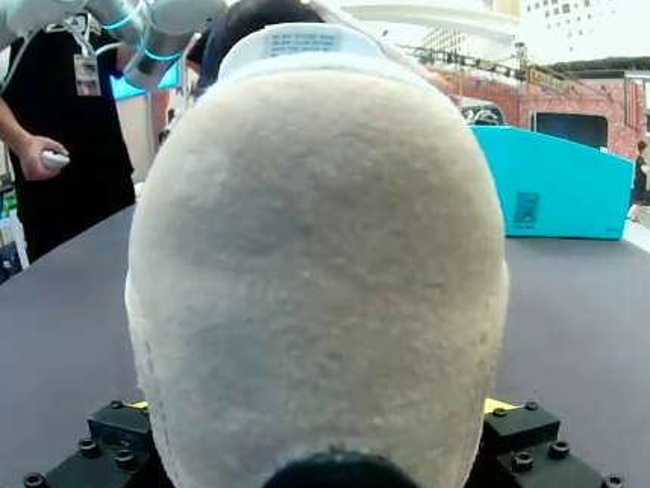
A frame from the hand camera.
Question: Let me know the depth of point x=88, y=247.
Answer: Its depth is about 0.364 metres.

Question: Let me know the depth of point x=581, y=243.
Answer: Its depth is about 0.352 metres.

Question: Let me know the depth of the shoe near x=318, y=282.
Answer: Its depth is about 0.046 metres.

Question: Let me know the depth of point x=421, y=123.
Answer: Its depth is about 0.049 metres.

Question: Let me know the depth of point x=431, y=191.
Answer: Its depth is about 0.048 metres.

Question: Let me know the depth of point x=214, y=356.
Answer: Its depth is about 0.045 metres.

